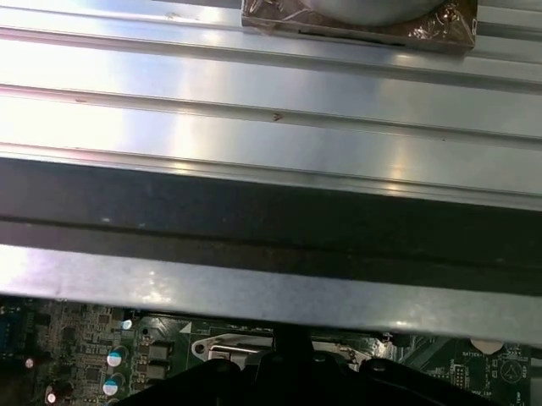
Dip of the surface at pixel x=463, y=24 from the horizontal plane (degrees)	3
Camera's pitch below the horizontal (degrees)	86
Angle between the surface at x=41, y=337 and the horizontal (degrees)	2
